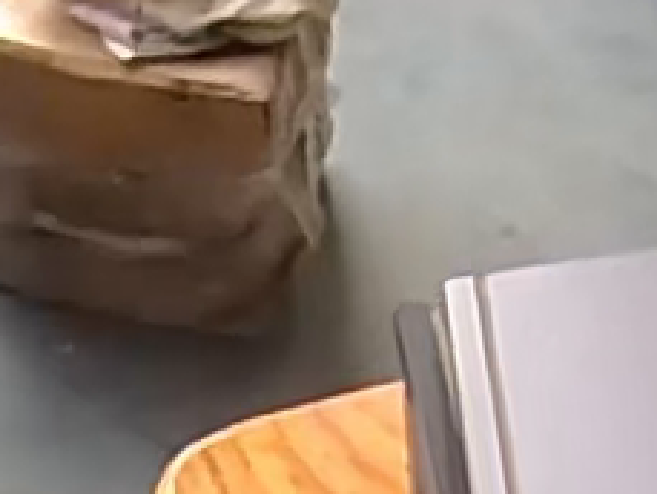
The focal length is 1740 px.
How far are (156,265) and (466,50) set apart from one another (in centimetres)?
56.4

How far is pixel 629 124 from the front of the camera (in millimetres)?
1771

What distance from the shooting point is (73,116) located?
1.339m

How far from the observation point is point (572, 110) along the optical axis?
70.49 inches

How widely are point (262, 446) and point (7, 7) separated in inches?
29.64

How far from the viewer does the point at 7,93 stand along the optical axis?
1.349 metres

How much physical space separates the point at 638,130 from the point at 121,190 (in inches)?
23.95

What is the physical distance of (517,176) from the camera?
5.523 ft

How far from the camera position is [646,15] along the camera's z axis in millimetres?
1960

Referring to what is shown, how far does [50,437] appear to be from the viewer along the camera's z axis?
140.4 cm

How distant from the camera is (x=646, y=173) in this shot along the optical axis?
1.700 m

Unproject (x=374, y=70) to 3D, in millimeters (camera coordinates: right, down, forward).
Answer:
(47, -183, 1827)

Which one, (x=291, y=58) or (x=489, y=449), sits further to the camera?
(x=291, y=58)

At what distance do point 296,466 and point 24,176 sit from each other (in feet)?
2.375

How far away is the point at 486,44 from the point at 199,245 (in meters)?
0.580

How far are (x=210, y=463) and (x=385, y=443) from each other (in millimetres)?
77

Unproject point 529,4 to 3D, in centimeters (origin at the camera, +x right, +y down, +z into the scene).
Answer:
(22.1, -26.9, 196.9)

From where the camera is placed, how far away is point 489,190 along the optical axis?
1662 mm

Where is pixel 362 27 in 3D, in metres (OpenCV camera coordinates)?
(0.036, -0.235, 1.881)
